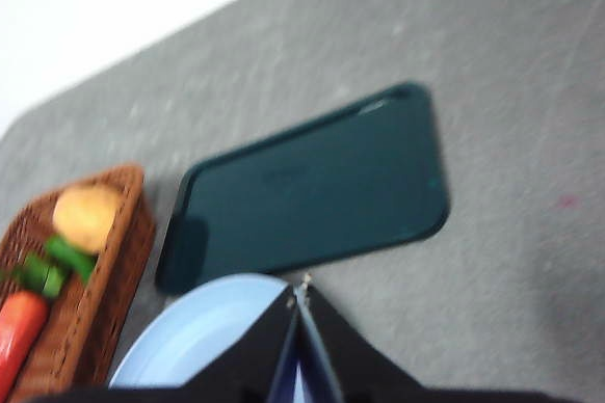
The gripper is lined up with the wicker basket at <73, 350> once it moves 16.7 cm to the left and 15.3 cm down.
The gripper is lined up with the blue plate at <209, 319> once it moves 6.9 cm to the left and 13.8 cm down.
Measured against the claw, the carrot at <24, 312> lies left.
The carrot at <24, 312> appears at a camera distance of 46.2 cm.
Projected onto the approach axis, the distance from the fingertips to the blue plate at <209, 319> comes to 19.9 cm.
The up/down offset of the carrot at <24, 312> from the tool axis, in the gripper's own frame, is 19.2 cm down.
